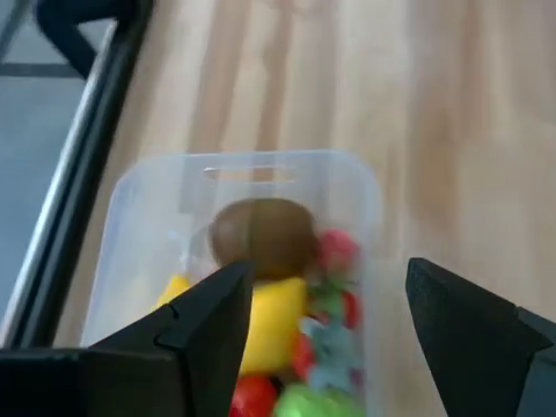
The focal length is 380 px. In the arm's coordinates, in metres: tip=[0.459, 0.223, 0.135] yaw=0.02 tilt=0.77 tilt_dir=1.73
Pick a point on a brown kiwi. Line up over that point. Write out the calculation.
Brown kiwi: pixel (266, 232)
Where the gripper would land: (350, 326)
Offset right in the image ≈ -0.043 m
Offset up in the image ≈ 0.049 m
Image right, in the arm's axes = (cos(yaw), sin(yaw)) = (cos(0.02), sin(0.02)) = (1.000, 0.020)
Image up, in the arm's axes = (-sin(yaw), cos(yaw)) = (-0.020, 1.000)
Move = offset right * image right + offset up * image up = -0.043 * (1.000, 0.020) + 0.049 * (-0.020, 1.000) = (-0.044, 0.048) m
Goal = tip + move = (0.459, 0.223) + (-0.044, 0.048) = (0.415, 0.271) m
Length of the move = sqrt((-0.044)^2 + 0.048^2) = 0.065 m
Already lined up (within 0.02 m)? 0.065 >= 0.02, so no
